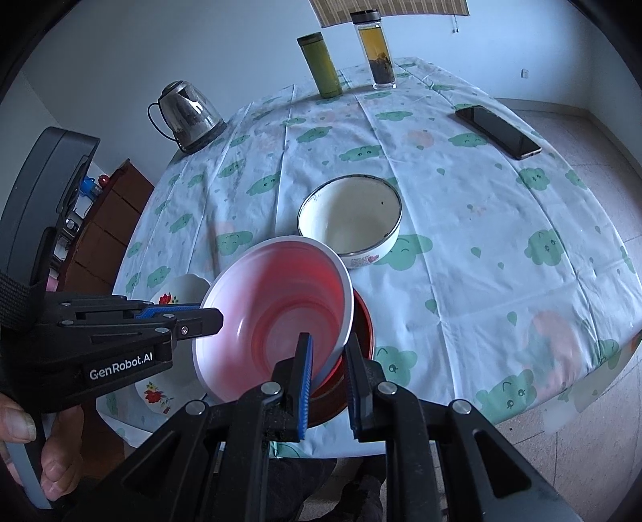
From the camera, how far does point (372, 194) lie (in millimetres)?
261

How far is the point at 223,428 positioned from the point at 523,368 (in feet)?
0.750

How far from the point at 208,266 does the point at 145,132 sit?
91.20 inches

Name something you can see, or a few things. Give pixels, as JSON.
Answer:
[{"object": "dark red bowl", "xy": [363, 325]}]

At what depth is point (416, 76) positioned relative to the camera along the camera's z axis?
45.5cm

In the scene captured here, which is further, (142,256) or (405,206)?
(142,256)

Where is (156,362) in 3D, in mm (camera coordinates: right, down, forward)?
(-72, 37, 83)

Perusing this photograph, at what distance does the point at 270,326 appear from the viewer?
0.609 ft

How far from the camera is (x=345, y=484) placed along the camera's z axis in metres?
0.714

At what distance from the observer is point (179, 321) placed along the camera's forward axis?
0.404 feet

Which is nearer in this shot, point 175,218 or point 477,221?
point 477,221

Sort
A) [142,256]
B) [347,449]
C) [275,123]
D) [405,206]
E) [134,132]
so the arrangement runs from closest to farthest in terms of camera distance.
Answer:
[347,449], [405,206], [142,256], [275,123], [134,132]

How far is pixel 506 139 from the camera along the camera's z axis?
0.265m

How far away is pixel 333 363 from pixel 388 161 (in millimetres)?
301

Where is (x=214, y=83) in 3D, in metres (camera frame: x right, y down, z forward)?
(-0.840, -1.492, 1.328)

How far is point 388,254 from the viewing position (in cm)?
25.0

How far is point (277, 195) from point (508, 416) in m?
0.394

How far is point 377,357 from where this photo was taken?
0.207 meters
